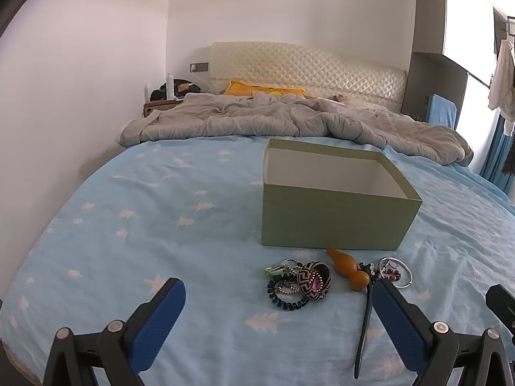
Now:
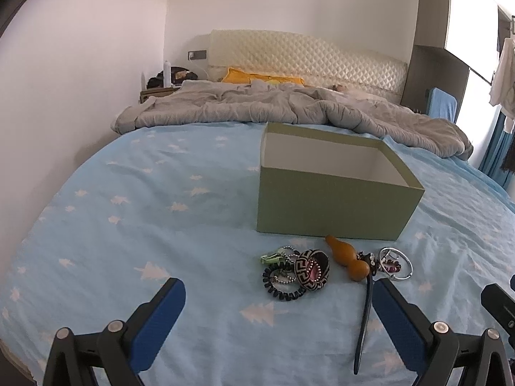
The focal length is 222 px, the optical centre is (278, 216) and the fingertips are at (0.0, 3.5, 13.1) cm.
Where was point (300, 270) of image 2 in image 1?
[303, 281]
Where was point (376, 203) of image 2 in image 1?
[375, 216]
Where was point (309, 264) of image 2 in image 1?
[312, 275]
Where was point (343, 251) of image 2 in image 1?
[344, 262]
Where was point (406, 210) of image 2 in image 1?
[405, 221]
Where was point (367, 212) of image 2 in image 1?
[366, 224]
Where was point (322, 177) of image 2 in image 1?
[322, 193]
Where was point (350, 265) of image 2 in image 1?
[351, 275]
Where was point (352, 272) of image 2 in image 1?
[353, 282]
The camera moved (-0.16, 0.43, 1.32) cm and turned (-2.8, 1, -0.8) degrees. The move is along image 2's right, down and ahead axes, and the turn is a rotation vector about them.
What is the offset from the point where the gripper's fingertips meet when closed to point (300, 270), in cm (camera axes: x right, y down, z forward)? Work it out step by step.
In image 1: (303, 281)
Lens distortion: small
With the camera's turn undone = (303, 281) rotated by (2.8, -1, 0.8) degrees = (298, 270)
Shift in x = 298 - 300 = -2 px, too small to triangulate
Estimated depth ≈ 24.9 cm
Right of the camera = (x - centre x) * depth / focal length = (300 - 278) * 24.9 / 222 = 2.5 cm
Down from the camera = (y - centre y) * depth / focal length = (270 - 216) * 24.9 / 222 = 6.1 cm
Offset = (right, down, depth) - fingertips = (2.5, 6.1, 24.9) - (0.0, 3.5, 13.1) = (2.5, 2.6, 11.8) cm
Would the fingertips close on that exact spot? no
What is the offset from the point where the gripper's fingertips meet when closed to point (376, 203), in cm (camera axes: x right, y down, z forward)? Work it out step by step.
In image 1: (375, 216)
Lens distortion: small
With the camera's turn undone = (375, 216) rotated by (2.8, -1, 0.8) degrees = (371, 207)
Shift in x = 371 - 376 = -5 px, too small to triangulate
Estimated depth ≈ 28.0 cm
Right of the camera ≈ 13.4 cm
Down from the camera ≈ -1.7 cm
Offset = (right, down, depth) - fingertips = (13.4, -1.7, 28.0) - (0.0, 3.5, 13.1) = (13.4, -5.2, 14.9) cm
Would the fingertips close on that exact spot? no
